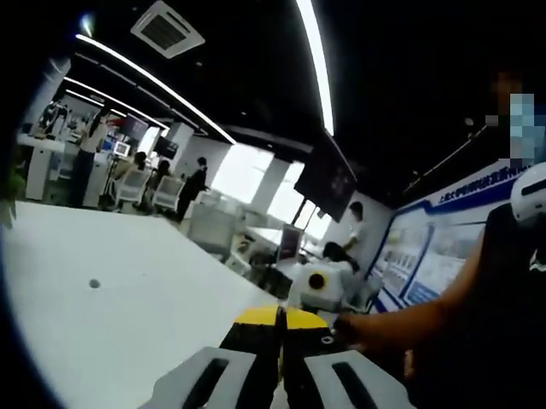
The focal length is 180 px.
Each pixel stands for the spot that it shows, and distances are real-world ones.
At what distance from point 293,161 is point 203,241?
13.812ft

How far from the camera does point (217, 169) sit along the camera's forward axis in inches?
211.10

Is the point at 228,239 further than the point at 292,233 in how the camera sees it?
Yes

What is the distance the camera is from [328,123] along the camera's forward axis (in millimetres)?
2113

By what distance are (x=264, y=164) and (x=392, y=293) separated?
4.67 metres

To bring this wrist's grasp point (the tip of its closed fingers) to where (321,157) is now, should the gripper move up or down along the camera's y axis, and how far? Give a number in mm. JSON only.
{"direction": "up", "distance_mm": 371}

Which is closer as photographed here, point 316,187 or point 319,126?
point 316,187

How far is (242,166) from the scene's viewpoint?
530.9cm

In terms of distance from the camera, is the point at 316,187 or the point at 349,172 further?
the point at 349,172

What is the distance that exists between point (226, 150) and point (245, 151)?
0.65 meters

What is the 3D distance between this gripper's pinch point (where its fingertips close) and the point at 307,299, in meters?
0.13

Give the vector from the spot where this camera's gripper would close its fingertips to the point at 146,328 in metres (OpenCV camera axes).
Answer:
(-0.338, 0.216, 0.171)

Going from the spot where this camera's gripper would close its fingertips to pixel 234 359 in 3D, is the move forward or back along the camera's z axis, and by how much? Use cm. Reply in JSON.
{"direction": "back", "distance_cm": 7.3}

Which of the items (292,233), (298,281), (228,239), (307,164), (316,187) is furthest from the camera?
(228,239)

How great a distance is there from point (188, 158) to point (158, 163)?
305.4 centimetres

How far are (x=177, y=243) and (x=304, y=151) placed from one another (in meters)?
3.80

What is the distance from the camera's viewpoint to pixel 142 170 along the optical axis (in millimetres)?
1914

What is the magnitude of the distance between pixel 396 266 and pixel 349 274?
296.4 cm

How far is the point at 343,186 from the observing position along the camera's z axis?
3.623 ft

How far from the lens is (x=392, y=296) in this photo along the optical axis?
208.9 centimetres

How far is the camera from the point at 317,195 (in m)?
0.95

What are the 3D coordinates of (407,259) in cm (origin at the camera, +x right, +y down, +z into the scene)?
(190.3, 56.7, 223.2)

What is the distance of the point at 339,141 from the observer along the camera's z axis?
10.590ft

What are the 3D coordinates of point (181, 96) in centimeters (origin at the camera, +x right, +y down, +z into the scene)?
(-217.9, -271.2, 272.7)

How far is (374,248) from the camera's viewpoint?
401.9 cm

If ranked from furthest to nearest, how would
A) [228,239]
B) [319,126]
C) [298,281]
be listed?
[319,126]
[228,239]
[298,281]

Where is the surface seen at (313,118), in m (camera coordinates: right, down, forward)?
(0.584, -1.935, 2.948)
